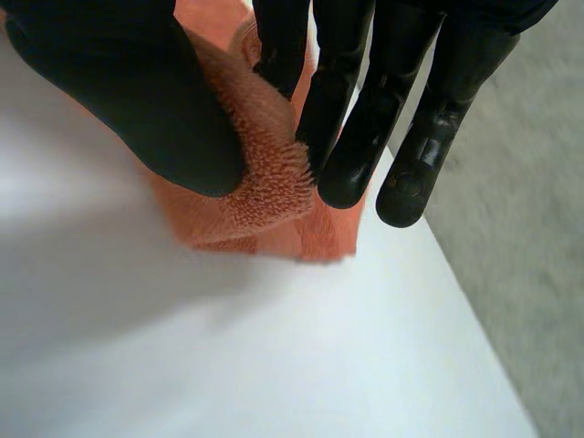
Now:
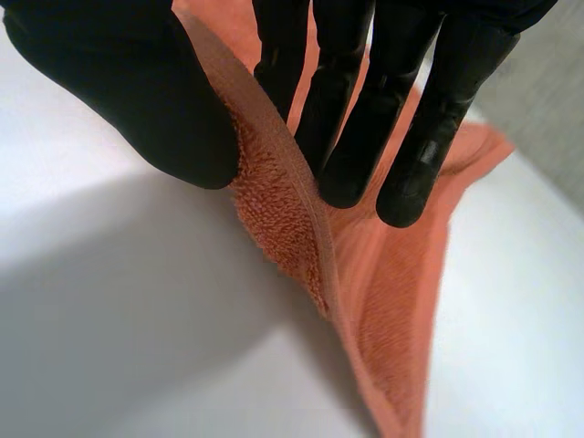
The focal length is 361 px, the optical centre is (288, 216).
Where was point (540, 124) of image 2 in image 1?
[477, 228]
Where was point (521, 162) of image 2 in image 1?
[449, 262]
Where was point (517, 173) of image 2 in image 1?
[439, 277]
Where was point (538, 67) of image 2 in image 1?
[489, 169]
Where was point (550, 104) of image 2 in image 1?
[491, 211]
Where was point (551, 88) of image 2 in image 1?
[496, 196]
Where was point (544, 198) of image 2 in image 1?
[458, 312]
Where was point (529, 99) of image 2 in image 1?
[473, 199]
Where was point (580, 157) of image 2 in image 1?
[507, 275]
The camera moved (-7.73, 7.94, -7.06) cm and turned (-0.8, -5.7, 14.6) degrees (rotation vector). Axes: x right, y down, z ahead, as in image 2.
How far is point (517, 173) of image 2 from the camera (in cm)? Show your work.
Same point in image 1: (439, 277)
Lens distortion: small
With the camera's turn undone = (439, 277) rotated by (0.8, 5.7, -14.6) degrees = (493, 228)
Shift in y = 228 − 173 = 55 px
Pixels from centre = 228 − 216 = 12 px
Depth = (focal length × move down − pixels from centre × move ahead) ÷ shift = (361 × 7.94 − 12 × (-7.06)) ÷ 55 = (2866.34 − (-84.72)) ÷ 55 = 2951.06 ÷ 55 = 53.7 cm
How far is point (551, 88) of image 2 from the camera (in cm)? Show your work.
Same point in image 1: (496, 196)
Lens distortion: small
With the camera's turn undone = (496, 196) rotated by (0.8, 5.7, -14.6) degrees = (533, 129)
Shift in y = 129 − 88 = 41 px
Pixels from centre = 129 − 216 = -87 px
Depth = (focal length × move down − pixels from centre × move ahead) ÷ shift = (361 × 7.94 − (-87) × (-7.06)) ÷ 41 = (2866.34 − 614.22) ÷ 41 = 2252.12 ÷ 41 = 54.9 cm
